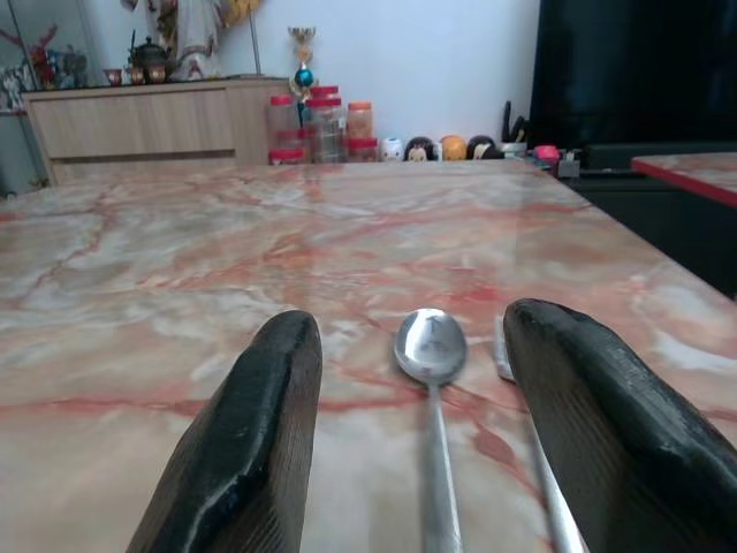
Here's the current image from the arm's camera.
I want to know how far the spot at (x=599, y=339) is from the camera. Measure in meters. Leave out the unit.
0.074
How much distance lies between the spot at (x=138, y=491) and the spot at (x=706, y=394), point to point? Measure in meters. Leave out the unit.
0.267
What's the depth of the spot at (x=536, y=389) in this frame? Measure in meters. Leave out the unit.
0.090
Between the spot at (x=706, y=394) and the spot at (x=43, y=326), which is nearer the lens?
spot at (x=706, y=394)
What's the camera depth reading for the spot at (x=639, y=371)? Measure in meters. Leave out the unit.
0.067
